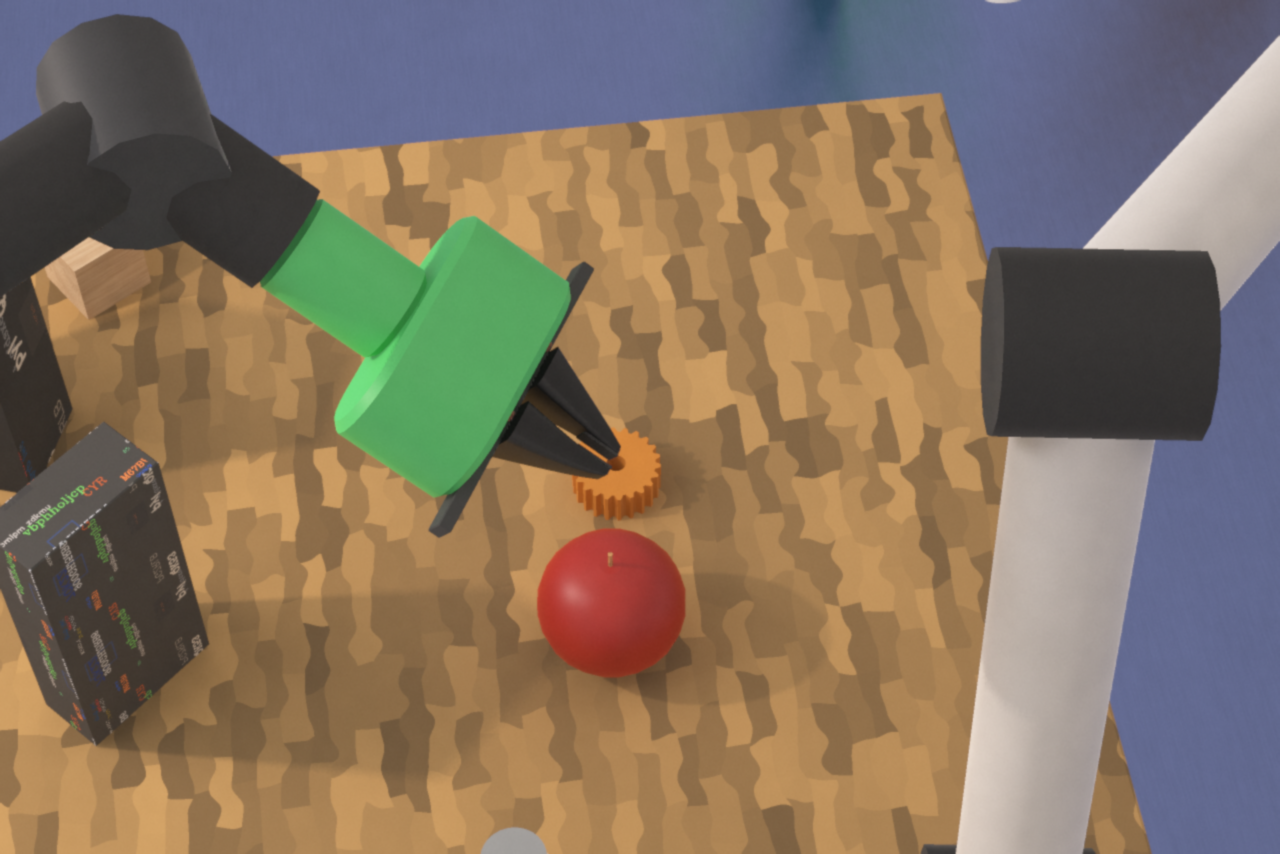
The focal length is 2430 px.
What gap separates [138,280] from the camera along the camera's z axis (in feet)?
4.959

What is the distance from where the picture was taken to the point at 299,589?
1.384 meters

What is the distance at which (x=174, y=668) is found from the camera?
1.345 meters

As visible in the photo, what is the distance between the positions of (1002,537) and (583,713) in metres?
0.421

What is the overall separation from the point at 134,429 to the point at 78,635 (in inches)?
9.03

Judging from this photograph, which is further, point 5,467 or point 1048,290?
point 5,467

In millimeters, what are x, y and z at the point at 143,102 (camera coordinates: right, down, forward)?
(-182, -119, 891)

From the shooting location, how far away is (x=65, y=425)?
1.454 metres

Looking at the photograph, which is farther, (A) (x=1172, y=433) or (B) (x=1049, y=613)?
(B) (x=1049, y=613)

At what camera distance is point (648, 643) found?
1304 mm

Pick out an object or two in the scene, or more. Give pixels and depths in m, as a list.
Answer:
- box (99,582): 1.238 m

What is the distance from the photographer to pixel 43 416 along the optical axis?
141.7cm

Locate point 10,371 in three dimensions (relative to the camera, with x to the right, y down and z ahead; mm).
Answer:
(-351, -31, 1357)

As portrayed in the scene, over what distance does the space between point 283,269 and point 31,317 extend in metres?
0.494

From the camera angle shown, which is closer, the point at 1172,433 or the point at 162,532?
the point at 1172,433

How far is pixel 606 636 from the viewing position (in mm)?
1295

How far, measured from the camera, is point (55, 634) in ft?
4.041

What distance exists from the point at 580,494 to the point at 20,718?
1.106 feet
